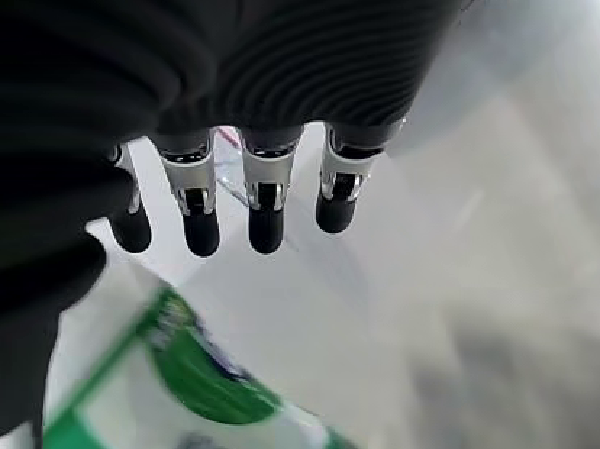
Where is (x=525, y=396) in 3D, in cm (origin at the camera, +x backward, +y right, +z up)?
(-16.0, 7.7, -6.0)

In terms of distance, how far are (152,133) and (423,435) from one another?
0.145m

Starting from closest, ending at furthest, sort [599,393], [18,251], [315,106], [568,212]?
[18,251] → [315,106] → [599,393] → [568,212]

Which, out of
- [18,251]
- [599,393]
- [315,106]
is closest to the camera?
[18,251]

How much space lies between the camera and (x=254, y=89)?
0.076 meters

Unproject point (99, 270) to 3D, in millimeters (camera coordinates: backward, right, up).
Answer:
(-59, -27, -6)

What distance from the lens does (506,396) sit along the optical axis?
16.3 centimetres

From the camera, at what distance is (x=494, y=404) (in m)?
0.163

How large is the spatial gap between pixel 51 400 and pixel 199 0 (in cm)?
10.3

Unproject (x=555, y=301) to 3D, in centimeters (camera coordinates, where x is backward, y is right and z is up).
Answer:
(-17.6, 9.3, -2.9)

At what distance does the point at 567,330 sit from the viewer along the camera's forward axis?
0.168m

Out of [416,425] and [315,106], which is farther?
[416,425]

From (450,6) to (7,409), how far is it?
0.265ft

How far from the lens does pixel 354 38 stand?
0.228 feet

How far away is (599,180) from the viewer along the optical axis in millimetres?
205

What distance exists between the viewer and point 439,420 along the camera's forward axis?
170 millimetres

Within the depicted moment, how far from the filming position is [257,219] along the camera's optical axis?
14.7cm

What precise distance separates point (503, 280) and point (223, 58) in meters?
0.170

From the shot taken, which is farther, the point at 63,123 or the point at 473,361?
the point at 473,361

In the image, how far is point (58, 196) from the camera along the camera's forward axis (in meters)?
0.050

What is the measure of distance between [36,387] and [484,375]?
15.8 centimetres

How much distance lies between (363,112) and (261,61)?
0.027 meters
